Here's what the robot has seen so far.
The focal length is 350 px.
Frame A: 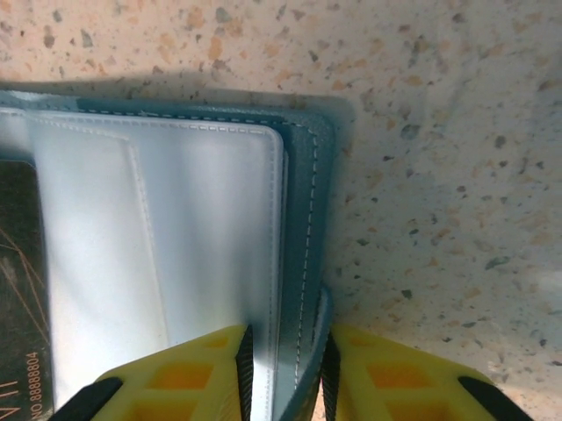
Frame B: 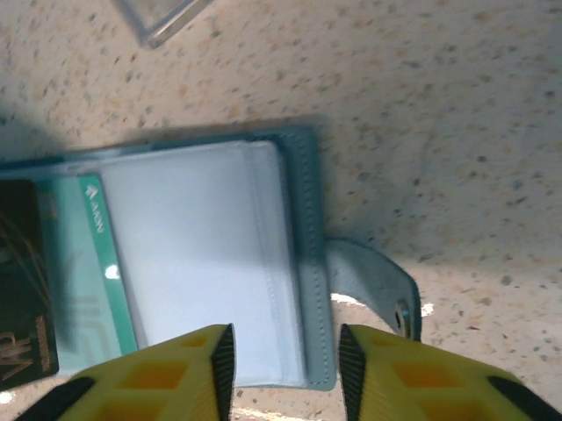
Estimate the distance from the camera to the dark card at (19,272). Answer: 131 mm
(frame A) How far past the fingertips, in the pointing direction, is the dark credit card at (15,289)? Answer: 6 mm
